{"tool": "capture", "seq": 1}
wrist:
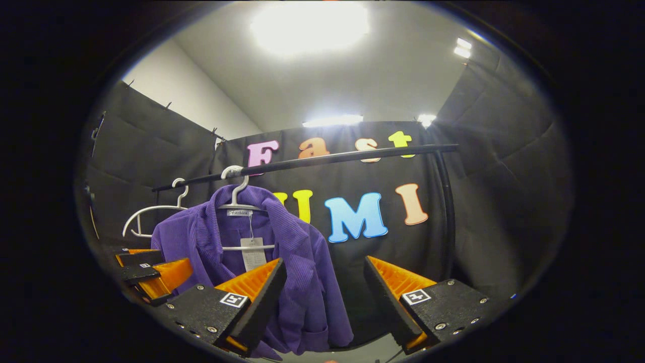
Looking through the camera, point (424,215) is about 821 mm away.
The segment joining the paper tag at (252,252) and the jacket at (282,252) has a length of 69 mm.
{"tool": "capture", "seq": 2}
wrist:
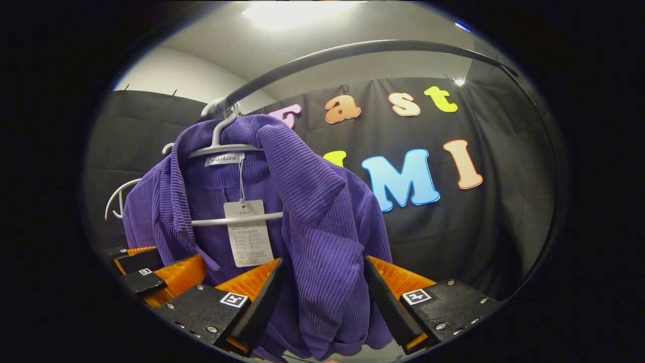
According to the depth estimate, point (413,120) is 725 mm from the camera.
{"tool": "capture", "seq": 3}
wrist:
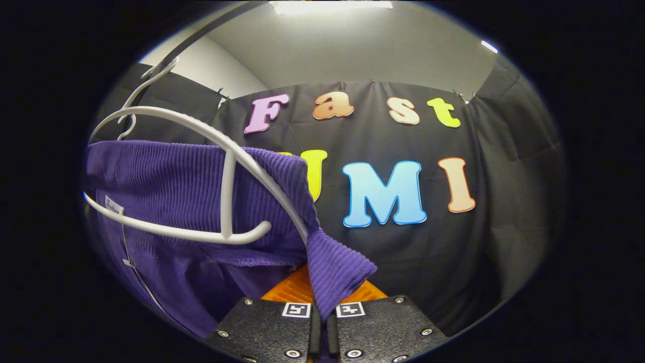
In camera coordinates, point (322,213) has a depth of 652 mm.
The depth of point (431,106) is 683 mm.
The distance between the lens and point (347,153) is 704 mm.
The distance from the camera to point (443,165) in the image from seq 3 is 574 mm.
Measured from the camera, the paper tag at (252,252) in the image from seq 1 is 284 mm away.
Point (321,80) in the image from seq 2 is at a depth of 1979 mm.
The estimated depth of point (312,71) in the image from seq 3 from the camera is 1714 mm.
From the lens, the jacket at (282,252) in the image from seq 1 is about 276 mm away.
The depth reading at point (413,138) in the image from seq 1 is 1077 mm.
